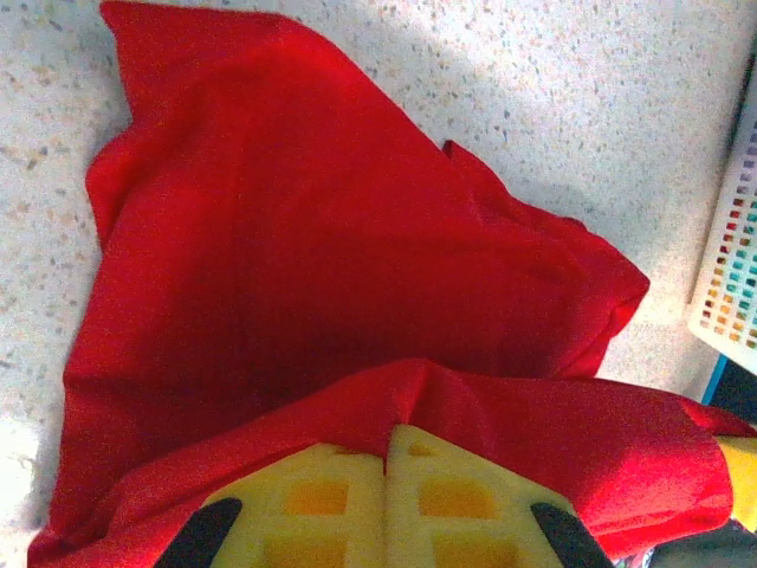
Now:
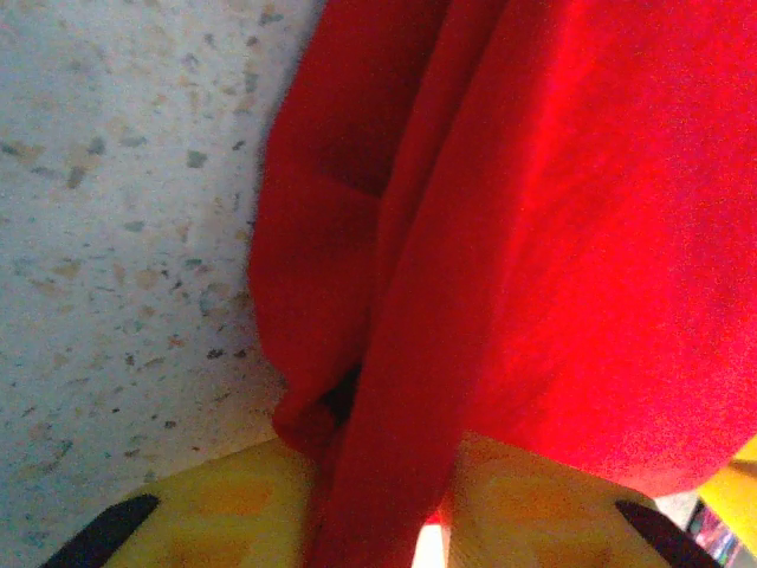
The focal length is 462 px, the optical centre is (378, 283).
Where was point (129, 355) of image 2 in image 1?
[52, 258]
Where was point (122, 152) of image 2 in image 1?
[56, 154]
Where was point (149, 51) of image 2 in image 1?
[74, 108]
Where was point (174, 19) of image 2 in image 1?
[88, 94]
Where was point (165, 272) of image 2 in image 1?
[75, 217]
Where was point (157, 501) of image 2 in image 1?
on the gripper
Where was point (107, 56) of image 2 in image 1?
[51, 110]
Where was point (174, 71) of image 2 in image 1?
[86, 118]
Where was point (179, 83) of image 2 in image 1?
[89, 124]
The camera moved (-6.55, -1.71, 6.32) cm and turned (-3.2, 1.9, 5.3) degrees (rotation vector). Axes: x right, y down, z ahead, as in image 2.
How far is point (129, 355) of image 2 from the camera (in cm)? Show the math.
Same point in image 1: (52, 258)
Lens distortion: small
Without the rotation = (52, 258) rotated by (3.2, -1.9, -5.3) degrees = (25, 263)
Parallax in x = 25 − 129 = -104 px
Pixels from centre = 25 − 378 = -353 px
Depth = (focal length × move right − pixels from centre × move ahead) / parallax = (462 × (-6.55) − (-353) × 6.32) / (-104) = (-3026.1 − (-2230.96)) / (-104) = -795.14 / (-104) = 7.6 cm
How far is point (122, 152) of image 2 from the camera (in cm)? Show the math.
Same point in image 1: (56, 154)
Lens distortion: small
Without the rotation = (56, 154) rotated by (3.2, -1.9, -5.3) degrees = (15, 155)
Parallax in x = 15 − 122 = -107 px
Pixels from centre = 15 − 378 = -363 px
Depth = (focal length × move right − pixels from centre × move ahead) / parallax = (462 × (-6.55) − (-363) × 6.32) / (-107) = (-3026.1 − (-2294.16)) / (-107) = -731.94 / (-107) = 6.8 cm
